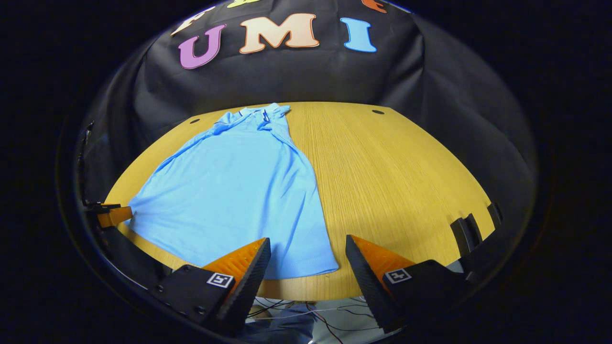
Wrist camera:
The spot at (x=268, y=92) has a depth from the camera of 61 cm.
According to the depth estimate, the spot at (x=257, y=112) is 49 cm from the camera.
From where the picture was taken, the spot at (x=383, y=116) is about 50 cm away.
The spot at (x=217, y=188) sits 22 cm from the camera.
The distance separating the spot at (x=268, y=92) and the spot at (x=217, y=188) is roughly 61 cm.
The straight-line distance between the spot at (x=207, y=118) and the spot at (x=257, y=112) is 28 cm.
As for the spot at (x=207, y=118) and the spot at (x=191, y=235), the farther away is the spot at (x=207, y=118).
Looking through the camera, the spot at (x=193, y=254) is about 13 cm away.
